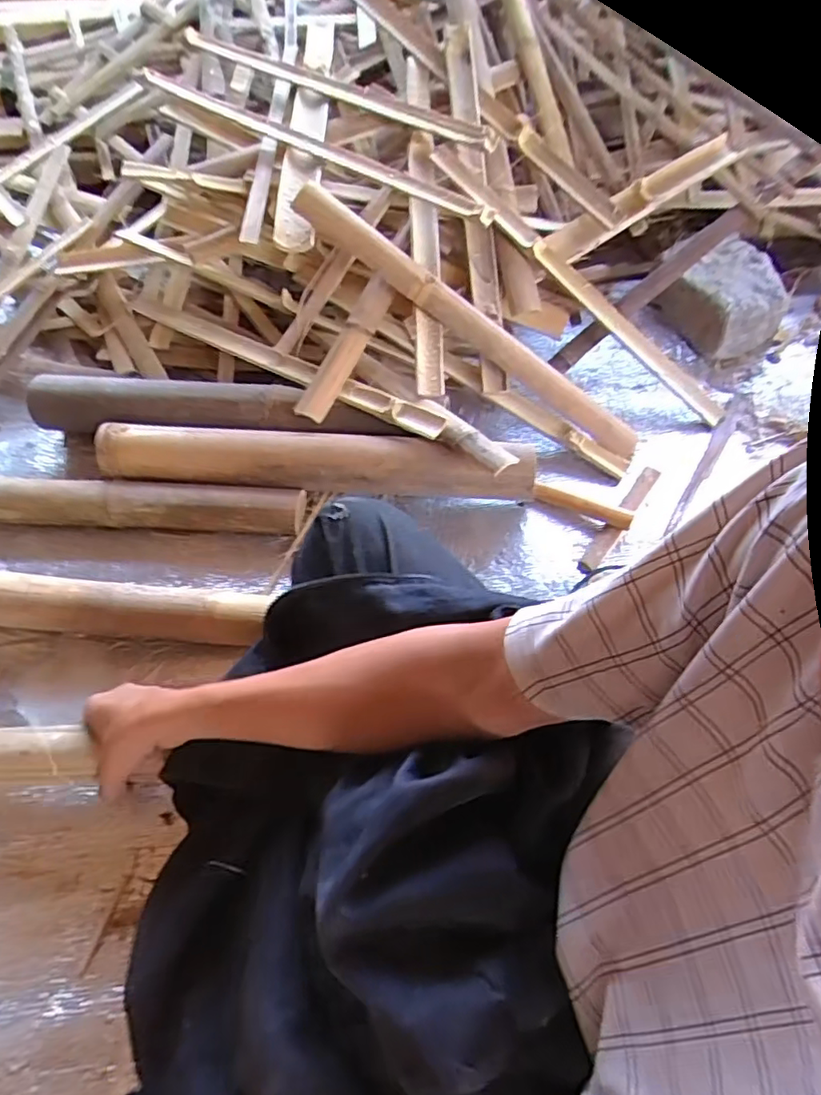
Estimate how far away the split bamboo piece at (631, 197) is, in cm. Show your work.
Edge pixels: (554, 253), (728, 143)
Actual size: about 28.4 cm
Apparent size = sqrt((728 - 554)^2 + (253 - 143)^2) = 206 px
Focal length: about 620 px
Depth = focal length * actual size / apparent size = 620 * 28.4 / 206 = 85.5 cm
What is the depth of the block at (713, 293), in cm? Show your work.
Edge pixels: (678, 336), (769, 256)
Actual size: about 18.3 cm
Apparent size = sqrt((769 - 678)^2 + (336 - 256)^2) = 121 px
Depth = focal length * actual size / apparent size = 620 * 18.3 / 121 = 93.8 cm
